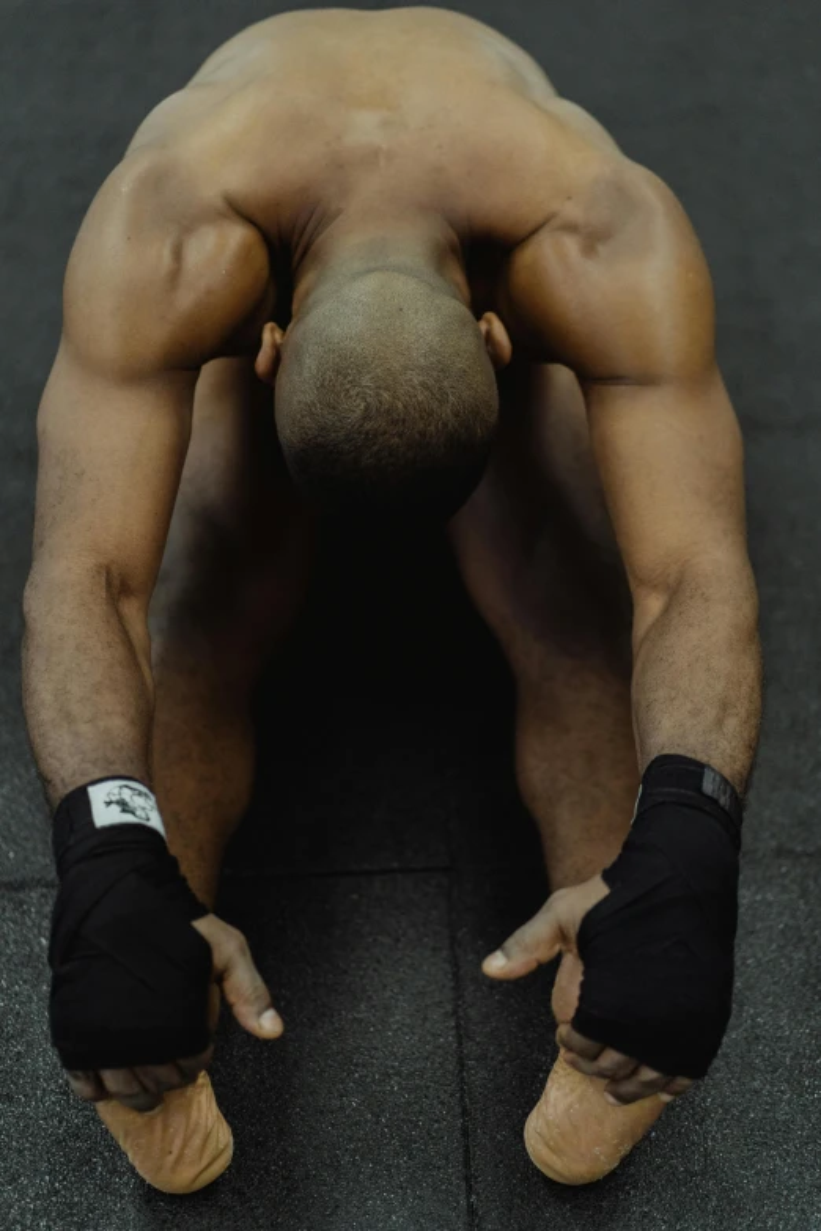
Question: How far do you reckon pixel column 581, row 587 is from the black hand wrap at column 666, row 923? No need to be exact.
Answer: Around 0.4 m

Question: Tell me the distance between the camera and the black hand wrap at column 666, row 923. No need to be exact.
Answer: Around 1.2 m

Question: does pixel column 581, row 587 exceed 3 m in distance from the camera
Answer: No

Question: Depth reading at pixel column 430, row 93? No need to be exact.
Answer: Around 1.4 m

